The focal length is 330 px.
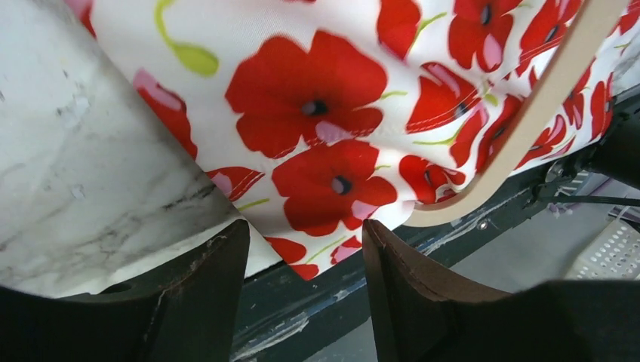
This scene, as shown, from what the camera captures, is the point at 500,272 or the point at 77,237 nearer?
the point at 77,237

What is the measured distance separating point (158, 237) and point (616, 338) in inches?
5.92

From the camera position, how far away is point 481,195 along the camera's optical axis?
8.02 inches

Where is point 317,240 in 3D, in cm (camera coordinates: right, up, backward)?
(-0.3, -2.8, -16.5)

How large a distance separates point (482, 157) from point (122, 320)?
18.7cm

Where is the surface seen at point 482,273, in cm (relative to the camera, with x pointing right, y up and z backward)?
(19.8, -11.0, -40.3)

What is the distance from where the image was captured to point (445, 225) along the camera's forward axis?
0.281m

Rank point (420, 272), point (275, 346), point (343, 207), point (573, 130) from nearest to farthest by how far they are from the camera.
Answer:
point (420, 272) < point (343, 207) < point (275, 346) < point (573, 130)

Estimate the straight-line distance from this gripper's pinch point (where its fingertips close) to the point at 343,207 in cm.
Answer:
2.2

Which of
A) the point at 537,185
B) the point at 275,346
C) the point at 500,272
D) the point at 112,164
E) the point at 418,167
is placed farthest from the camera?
the point at 500,272

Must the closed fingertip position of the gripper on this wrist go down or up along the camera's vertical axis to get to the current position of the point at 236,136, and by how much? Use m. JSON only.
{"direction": "up", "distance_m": 0.037}

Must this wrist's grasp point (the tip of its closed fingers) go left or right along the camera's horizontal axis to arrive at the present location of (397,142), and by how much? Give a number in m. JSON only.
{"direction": "right", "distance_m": 0.041}

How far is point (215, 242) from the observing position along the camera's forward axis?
11.0 cm

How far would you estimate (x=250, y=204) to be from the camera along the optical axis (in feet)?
0.463

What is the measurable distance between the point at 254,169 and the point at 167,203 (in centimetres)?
4.0

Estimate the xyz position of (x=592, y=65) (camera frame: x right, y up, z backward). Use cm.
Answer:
(21.8, 9.6, -26.0)

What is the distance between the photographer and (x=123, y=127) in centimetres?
11.2

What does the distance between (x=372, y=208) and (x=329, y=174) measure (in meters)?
0.037

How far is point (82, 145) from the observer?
0.109 m

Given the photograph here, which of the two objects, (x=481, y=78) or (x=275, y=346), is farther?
(x=275, y=346)

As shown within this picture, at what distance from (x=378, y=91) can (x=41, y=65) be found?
106mm

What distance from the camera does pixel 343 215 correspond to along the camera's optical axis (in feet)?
0.534

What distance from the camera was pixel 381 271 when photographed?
0.103 meters

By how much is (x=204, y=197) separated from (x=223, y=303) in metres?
0.055

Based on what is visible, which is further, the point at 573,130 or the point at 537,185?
the point at 537,185

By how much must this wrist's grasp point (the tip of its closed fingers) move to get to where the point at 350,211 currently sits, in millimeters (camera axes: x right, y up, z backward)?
(21, 6, -14)

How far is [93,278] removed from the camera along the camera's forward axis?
137 mm
